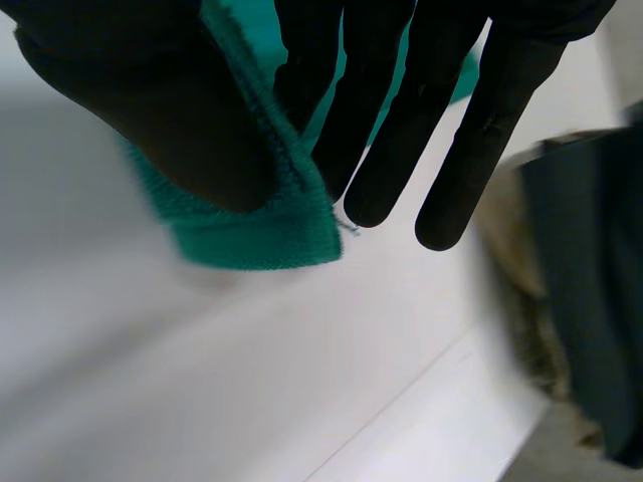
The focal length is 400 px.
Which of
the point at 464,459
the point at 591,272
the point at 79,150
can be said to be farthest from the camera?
the point at 464,459

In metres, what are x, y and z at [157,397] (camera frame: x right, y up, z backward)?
(-0.069, -0.069, -0.170)

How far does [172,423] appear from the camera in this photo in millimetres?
173

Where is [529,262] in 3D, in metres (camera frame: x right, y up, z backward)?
(0.159, -0.019, -0.296)

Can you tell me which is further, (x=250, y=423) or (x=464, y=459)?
(x=464, y=459)

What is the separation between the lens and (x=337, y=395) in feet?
0.75

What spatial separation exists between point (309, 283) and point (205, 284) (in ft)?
0.20

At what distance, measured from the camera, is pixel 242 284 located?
7.73 inches

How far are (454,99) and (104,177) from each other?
26.3 cm

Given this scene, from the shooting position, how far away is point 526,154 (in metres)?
0.38

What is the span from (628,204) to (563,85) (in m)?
0.29

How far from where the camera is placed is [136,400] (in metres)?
0.17

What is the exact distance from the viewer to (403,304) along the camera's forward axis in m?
0.27

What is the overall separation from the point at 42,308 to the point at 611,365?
308 mm

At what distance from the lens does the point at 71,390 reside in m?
0.15

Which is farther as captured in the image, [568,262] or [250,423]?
[568,262]

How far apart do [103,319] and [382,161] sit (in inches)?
4.95

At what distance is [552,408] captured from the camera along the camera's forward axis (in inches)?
15.30

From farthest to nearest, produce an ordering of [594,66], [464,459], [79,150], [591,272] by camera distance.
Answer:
1. [594,66]
2. [464,459]
3. [591,272]
4. [79,150]

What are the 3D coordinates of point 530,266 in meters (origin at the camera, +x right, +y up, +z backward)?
(0.160, -0.022, -0.296)

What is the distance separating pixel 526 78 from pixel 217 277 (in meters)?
0.15

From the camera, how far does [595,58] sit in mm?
536

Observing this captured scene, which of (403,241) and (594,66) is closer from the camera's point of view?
(403,241)
